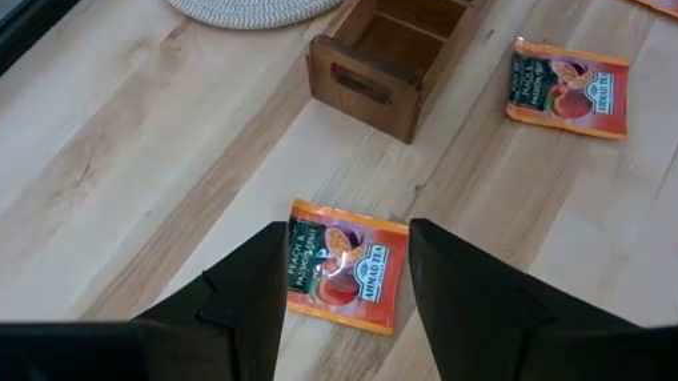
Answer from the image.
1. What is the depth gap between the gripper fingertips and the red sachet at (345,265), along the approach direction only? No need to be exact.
Roughly 12 cm.
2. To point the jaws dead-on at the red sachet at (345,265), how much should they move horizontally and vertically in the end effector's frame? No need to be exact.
Right by 1 cm, down by 9 cm.
